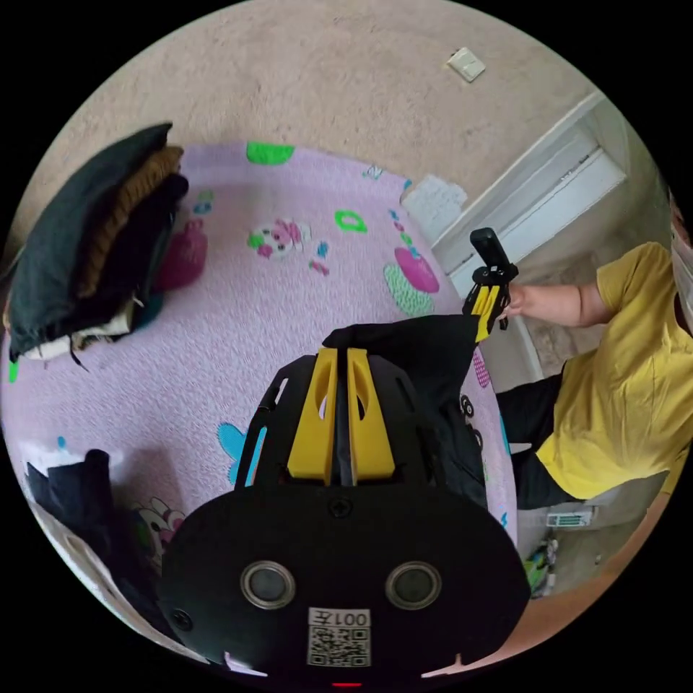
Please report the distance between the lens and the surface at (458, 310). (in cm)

Around 42.8 centimeters.

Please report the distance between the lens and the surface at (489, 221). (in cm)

Around 111.0 centimeters.

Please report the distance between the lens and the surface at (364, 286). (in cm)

Around 33.4 centimeters.

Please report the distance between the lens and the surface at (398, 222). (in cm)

Around 47.4 centimeters.

